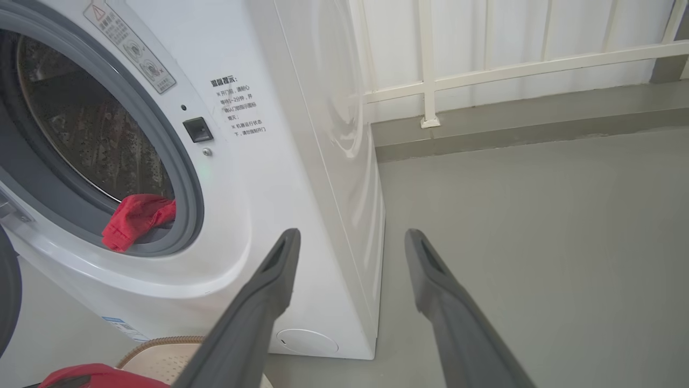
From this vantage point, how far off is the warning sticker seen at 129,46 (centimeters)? Looking through the camera, the warning sticker seen at 129,46 is about 20.3 cm away.
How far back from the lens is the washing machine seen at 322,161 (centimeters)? The washing machine seen at 322,161 has a depth from the camera of 27.3 cm.
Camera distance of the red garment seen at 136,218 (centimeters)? In this image, the depth of the red garment seen at 136,218 is roughly 38.3 cm.
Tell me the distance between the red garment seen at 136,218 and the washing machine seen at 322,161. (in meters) The distance separating the red garment seen at 136,218 and the washing machine seen at 322,161 is roughly 0.315 m.
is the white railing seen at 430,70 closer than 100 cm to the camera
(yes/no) Yes
